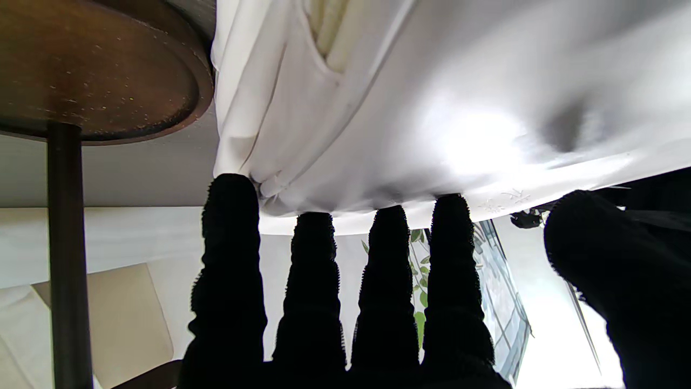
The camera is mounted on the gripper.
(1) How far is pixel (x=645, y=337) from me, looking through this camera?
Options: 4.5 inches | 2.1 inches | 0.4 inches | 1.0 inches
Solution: 2.1 inches
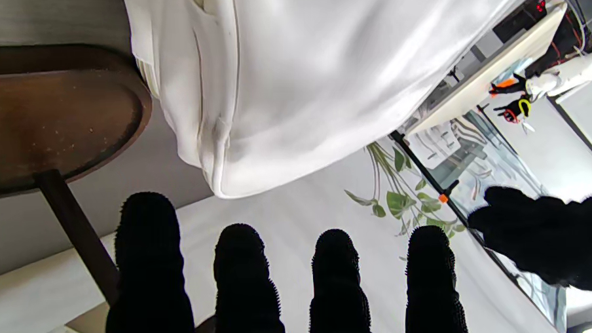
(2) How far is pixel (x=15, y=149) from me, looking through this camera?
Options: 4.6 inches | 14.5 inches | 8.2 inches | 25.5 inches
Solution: 8.2 inches
